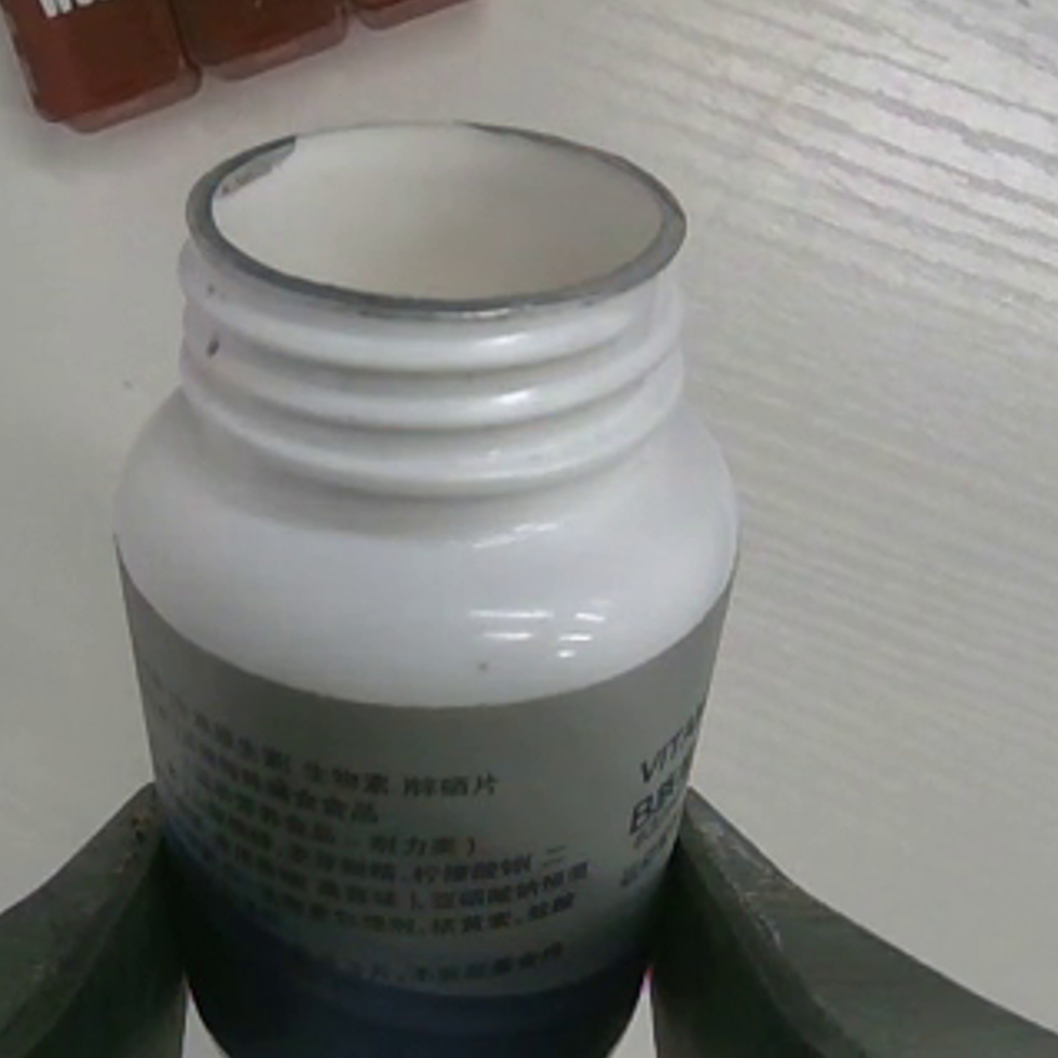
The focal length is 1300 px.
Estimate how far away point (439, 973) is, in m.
0.110
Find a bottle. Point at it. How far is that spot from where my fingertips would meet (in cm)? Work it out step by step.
Where the fingertips would meet: pixel (436, 814), depth ≈ 14.9 cm
Bottle: pixel (429, 499), depth ≈ 8.8 cm
Forward = object depth - fingertip depth = 8.8 - 14.9 = -6.1 cm
Right of the fingertips ≈ 0.0 cm
Down from the fingertips ≈ -2.9 cm
Total distance = sqrt(forward^2 + right^2 + down^2) = sqrt((-6.1)^2 + 0.0^2 + (-2.9)^2) = 6.8 cm
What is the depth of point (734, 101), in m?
0.240
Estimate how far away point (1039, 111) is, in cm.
23.8
